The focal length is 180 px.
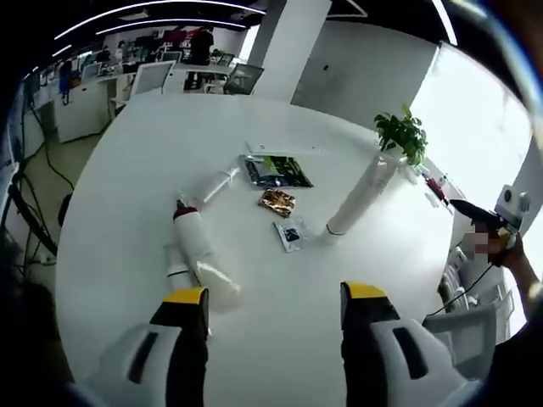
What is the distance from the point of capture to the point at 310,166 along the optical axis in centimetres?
48.5

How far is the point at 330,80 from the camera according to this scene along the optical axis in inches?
102.27

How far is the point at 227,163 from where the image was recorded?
0.385 metres

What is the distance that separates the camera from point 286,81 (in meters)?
2.414

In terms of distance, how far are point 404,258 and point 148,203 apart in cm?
56.3

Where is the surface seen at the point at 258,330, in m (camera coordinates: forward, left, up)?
(0.178, 0.020, -0.154)

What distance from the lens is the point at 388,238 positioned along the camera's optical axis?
0.377m

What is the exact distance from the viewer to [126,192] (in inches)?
9.60

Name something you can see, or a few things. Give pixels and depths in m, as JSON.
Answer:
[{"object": "smaller bottle", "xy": [177, 264], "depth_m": 0.180}]

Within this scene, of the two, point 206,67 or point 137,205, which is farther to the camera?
point 206,67

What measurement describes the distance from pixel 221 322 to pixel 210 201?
19.7cm

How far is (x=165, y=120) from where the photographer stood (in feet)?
1.484

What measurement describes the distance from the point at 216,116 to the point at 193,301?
0.619 m

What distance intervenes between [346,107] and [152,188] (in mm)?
3076

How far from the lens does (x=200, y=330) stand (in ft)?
0.212

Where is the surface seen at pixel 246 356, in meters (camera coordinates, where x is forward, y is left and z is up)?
(0.149, 0.033, -0.178)

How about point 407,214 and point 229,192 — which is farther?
point 407,214

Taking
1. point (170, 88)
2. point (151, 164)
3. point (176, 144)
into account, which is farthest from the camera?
point (170, 88)
